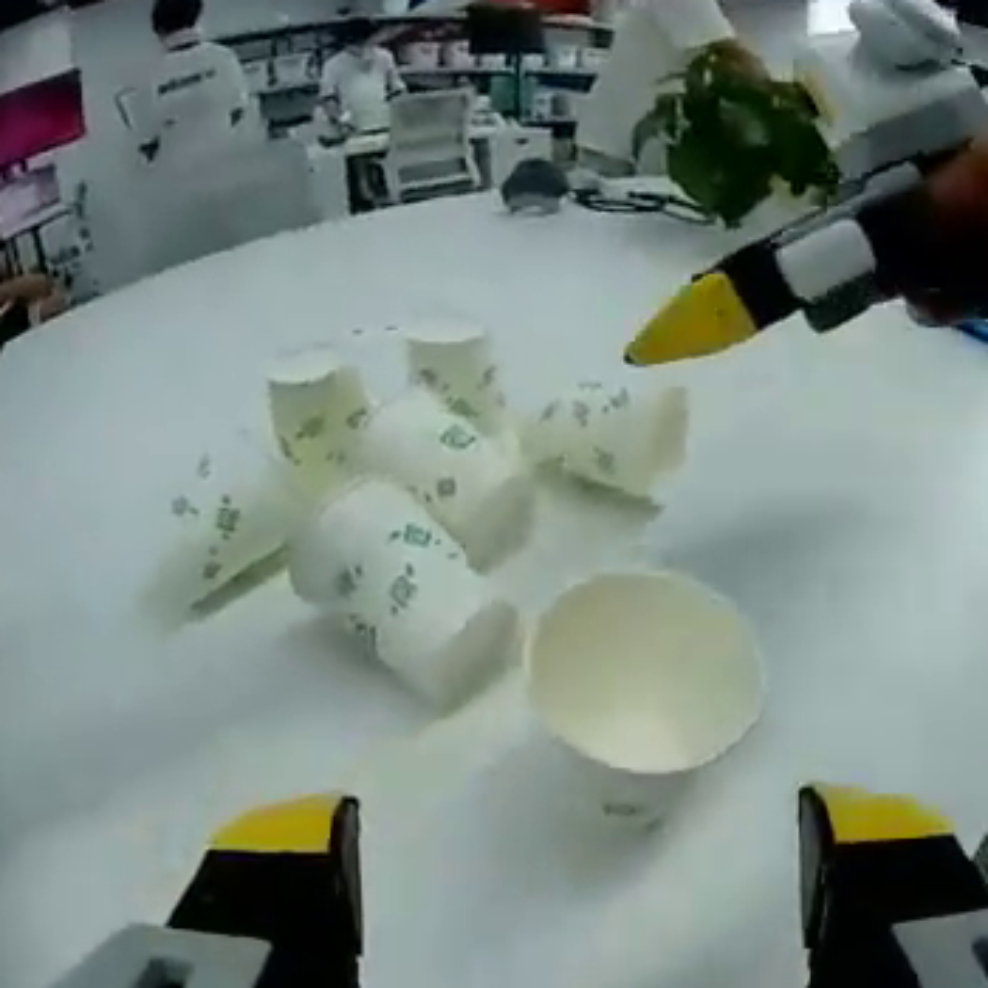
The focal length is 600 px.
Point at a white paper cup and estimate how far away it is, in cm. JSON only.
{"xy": [608, 436], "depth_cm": 32.2}
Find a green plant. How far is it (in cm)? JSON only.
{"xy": [741, 128], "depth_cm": 61.3}
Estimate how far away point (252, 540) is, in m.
0.271
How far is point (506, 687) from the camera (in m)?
0.257
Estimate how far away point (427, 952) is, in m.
0.167
